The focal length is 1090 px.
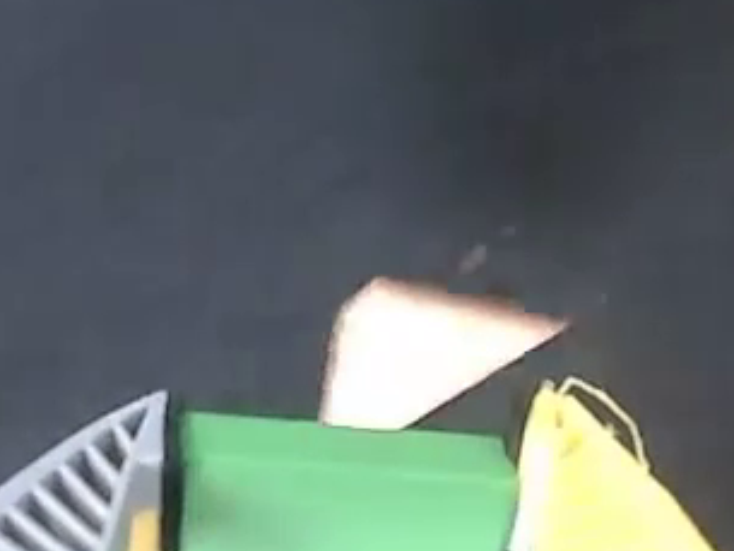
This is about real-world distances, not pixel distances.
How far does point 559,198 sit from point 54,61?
0.300 ft

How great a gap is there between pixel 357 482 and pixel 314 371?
0.082 meters

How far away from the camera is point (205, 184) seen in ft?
0.633

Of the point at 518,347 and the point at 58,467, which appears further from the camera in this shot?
the point at 518,347

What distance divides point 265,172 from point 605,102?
0.058 metres

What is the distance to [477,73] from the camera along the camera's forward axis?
0.186 m

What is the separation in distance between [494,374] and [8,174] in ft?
0.311

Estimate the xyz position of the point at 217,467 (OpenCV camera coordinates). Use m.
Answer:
(-0.016, 0.021, 0.117)

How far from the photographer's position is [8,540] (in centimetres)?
9.6

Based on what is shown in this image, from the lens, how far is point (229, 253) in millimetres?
196

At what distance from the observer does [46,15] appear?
0.187m

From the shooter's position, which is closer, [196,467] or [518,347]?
[196,467]

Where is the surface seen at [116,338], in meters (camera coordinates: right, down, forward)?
(-0.047, 0.012, 0.201)

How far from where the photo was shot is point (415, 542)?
123 mm

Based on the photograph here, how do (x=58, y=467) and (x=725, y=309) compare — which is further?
(x=725, y=309)

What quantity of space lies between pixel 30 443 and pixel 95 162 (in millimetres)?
57

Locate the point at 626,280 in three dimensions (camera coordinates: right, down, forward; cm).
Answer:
(4.4, 0.1, 19.3)

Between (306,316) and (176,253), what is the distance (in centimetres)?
2.6

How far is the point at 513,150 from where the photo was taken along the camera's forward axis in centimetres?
18.9

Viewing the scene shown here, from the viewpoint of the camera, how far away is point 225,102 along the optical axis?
190mm

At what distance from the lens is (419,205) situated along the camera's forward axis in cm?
19.2
